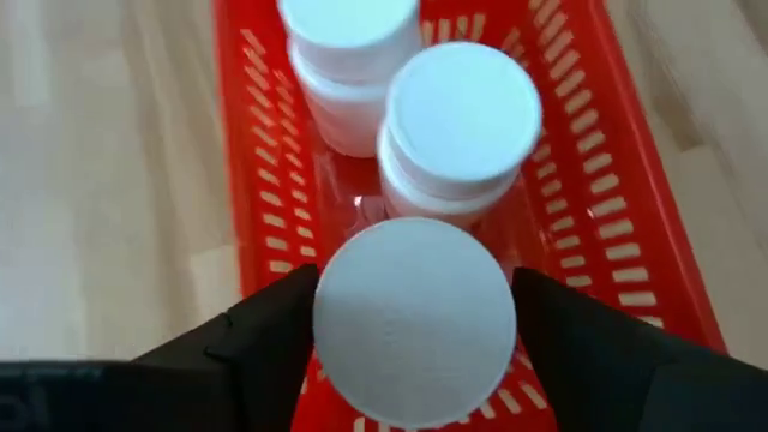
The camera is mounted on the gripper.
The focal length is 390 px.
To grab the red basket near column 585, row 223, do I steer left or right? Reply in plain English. From the hand's current position, the red basket near column 585, row 223 is to the right.
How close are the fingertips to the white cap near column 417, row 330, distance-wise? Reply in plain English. From the end effector fingertips to the white cap near column 417, row 330 it is 1.2 inches.
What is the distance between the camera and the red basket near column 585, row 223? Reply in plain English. Measured from the camera, the red basket near column 585, row 223 is 5.1 inches away.
